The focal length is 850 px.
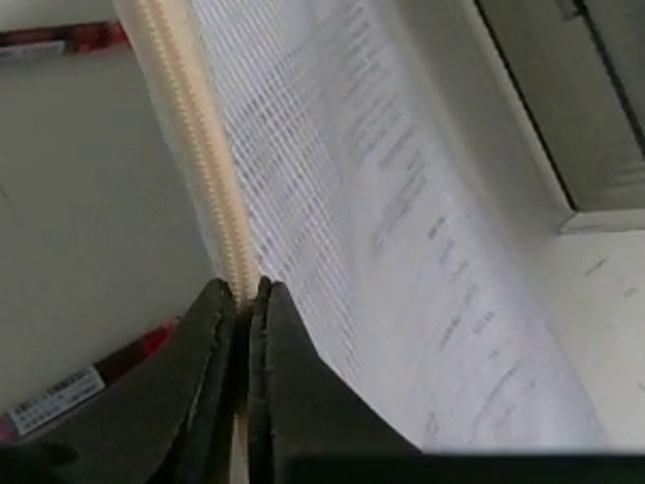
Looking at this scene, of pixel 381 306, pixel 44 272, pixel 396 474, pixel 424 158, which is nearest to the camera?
pixel 396 474

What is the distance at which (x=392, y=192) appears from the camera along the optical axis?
1.085 ft

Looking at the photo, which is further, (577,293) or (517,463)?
(577,293)

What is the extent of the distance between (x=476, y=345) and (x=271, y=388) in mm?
263

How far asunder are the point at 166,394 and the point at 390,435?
0.026 m

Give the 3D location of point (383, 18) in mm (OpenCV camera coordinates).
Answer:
(25, -91, 342)

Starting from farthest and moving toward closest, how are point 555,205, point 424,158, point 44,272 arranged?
1. point 555,205
2. point 424,158
3. point 44,272

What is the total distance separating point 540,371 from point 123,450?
0.317 meters

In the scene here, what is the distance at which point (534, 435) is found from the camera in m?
0.361

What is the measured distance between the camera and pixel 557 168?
0.381m

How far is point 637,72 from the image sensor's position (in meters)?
0.314

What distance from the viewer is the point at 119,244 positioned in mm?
286

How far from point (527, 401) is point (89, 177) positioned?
0.670 feet

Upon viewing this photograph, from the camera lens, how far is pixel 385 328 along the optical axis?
1.044 feet

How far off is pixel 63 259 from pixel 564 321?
22.3 cm

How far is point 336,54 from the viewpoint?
324 millimetres

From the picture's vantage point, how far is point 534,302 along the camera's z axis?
1.229 feet

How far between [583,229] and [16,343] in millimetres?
247

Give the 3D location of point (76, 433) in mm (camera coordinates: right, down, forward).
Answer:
(-24, 19, 82)

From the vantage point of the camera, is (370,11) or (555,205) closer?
(370,11)

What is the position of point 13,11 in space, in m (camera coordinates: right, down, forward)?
(-0.102, -0.076, 0.271)

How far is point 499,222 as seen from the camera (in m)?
0.368
